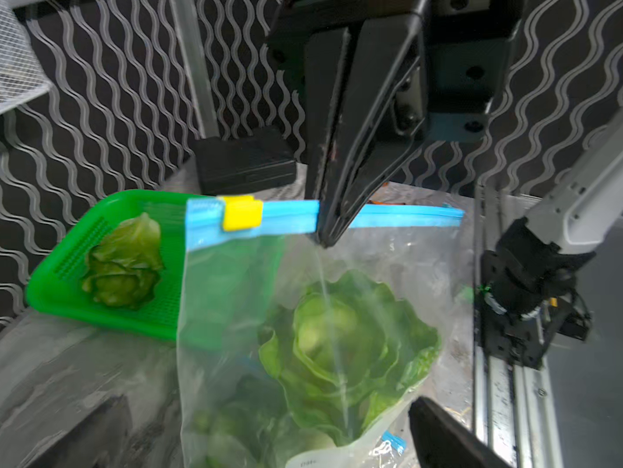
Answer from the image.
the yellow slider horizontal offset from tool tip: Left: 1.0 cm
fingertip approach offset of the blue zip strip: 4.3 cm
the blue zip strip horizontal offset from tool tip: Right: 0.7 cm
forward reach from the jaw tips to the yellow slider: 3.3 cm
